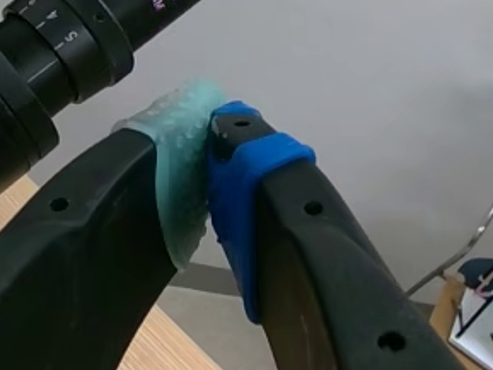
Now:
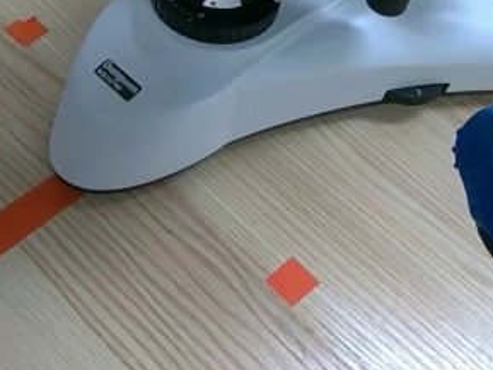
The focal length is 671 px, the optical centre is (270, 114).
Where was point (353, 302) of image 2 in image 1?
out of view
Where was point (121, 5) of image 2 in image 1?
out of view
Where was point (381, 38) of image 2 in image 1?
out of view
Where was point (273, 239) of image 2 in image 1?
out of view
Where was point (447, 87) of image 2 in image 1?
out of view
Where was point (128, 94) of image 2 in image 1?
out of view
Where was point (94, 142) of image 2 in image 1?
out of view
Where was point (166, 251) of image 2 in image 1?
out of view
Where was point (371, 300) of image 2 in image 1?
out of view
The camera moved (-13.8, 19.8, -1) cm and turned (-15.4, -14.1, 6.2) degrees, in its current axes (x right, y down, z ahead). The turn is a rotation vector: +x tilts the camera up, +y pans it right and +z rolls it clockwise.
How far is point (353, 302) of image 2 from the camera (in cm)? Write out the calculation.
Match in image 1: out of view, so can't triangulate
Depth by eye: about 33.0 cm
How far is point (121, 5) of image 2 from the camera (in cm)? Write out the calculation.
Match in image 1: out of view, so can't triangulate
Depth by eye: about 33.6 cm
